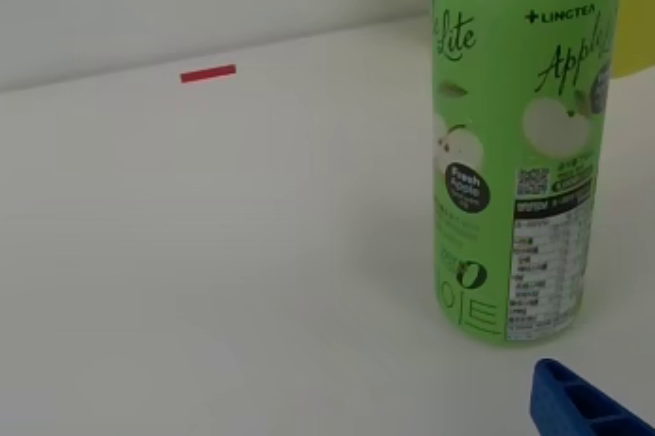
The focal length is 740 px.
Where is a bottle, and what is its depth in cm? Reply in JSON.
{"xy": [521, 16], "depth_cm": 23.9}
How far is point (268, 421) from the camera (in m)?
0.306
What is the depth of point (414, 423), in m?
0.295
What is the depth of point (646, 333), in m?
0.315
